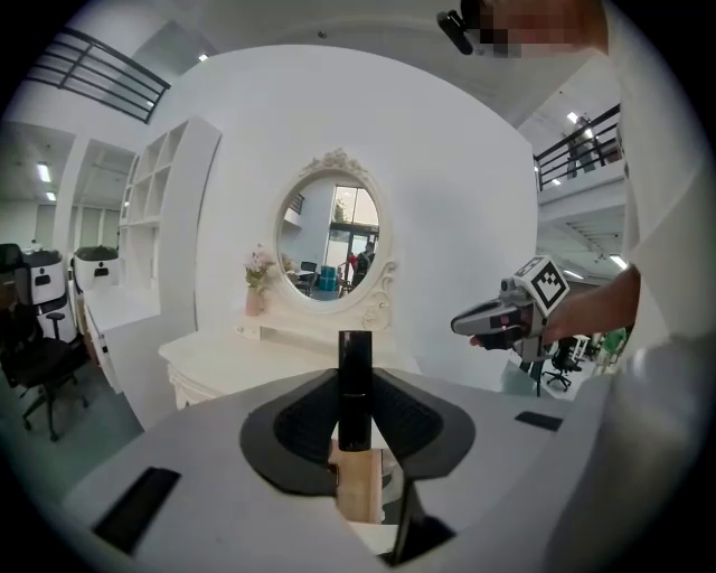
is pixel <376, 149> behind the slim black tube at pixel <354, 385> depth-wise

Yes

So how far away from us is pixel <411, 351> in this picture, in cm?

74cm

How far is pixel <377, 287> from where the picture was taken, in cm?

68cm

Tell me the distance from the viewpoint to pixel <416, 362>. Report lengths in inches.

29in

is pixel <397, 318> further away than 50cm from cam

Yes

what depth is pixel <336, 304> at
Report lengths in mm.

707mm

